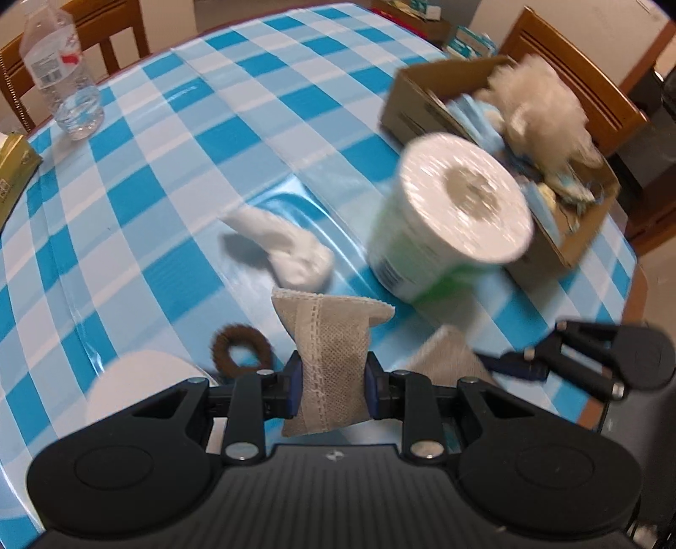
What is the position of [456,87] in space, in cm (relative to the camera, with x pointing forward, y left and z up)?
(33.8, -16.3, 26.4)

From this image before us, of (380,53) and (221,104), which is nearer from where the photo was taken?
(221,104)

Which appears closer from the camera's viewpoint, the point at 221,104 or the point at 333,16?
the point at 221,104

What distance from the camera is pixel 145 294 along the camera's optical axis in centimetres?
23.5

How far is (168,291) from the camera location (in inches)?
9.42

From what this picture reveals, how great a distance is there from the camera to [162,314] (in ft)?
0.761

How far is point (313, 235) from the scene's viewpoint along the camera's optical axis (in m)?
0.247

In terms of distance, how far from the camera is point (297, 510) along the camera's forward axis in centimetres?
4.4

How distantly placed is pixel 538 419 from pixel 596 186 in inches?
18.33

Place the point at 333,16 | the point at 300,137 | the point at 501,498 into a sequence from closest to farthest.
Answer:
1. the point at 501,498
2. the point at 300,137
3. the point at 333,16

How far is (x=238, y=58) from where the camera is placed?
0.354m

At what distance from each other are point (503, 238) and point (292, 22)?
528mm

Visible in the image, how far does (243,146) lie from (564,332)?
0.325 meters

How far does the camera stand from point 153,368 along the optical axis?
6.03 inches

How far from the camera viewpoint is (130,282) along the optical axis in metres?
0.236

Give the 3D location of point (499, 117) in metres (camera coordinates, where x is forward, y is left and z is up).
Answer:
(0.287, -0.188, 0.190)

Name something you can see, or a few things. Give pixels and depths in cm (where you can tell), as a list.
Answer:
- toilet paper roll (452, 220): 17.7 cm
- brown hair scrunchie (241, 351): 23.2 cm
- checked tablecloth (169, 190): 27.0 cm
- water bottle (59, 72)
- fluffy cream toy (545, 110): 24.8 cm
- cardboard box (570, 240)

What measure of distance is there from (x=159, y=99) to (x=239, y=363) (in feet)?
1.147
